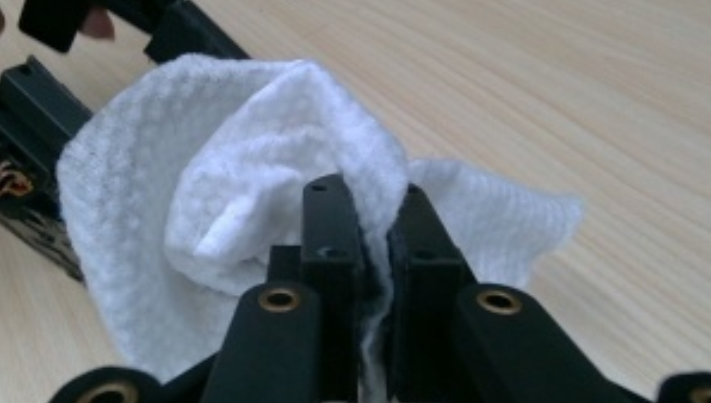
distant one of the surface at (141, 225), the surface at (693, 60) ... the surface at (693, 60)
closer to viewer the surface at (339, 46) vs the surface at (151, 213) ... the surface at (151, 213)
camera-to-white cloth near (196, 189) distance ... 0.104 m
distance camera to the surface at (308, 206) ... 0.090 m
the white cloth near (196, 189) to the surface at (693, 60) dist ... 0.267 m
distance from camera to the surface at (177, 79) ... 0.099 m
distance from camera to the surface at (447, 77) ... 0.262 m
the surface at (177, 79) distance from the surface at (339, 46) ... 0.193 m
